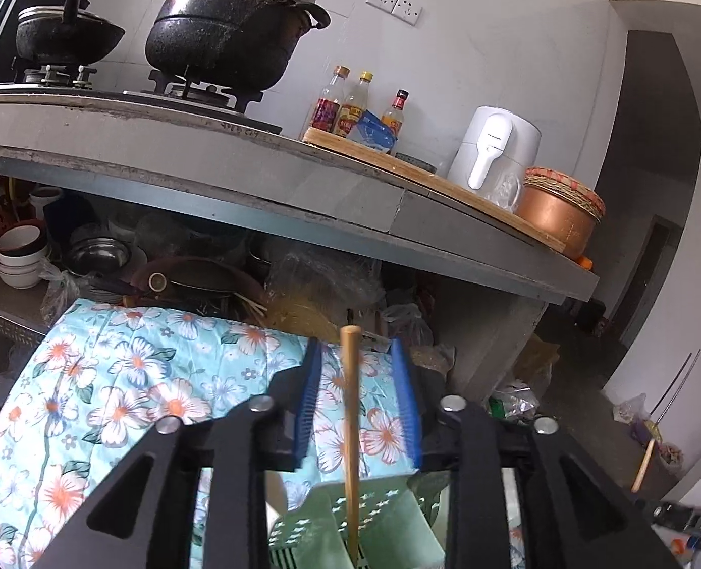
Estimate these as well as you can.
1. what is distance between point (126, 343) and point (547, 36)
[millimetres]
Just about 1634 millimetres.
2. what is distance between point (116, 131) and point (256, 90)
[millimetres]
Just about 329 millimetres.
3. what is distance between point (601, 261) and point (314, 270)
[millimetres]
Just about 4964 millimetres.
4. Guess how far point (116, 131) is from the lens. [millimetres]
Maybe 223 millimetres.
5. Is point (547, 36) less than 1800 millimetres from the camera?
Yes
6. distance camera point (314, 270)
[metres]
About 0.522 metres.
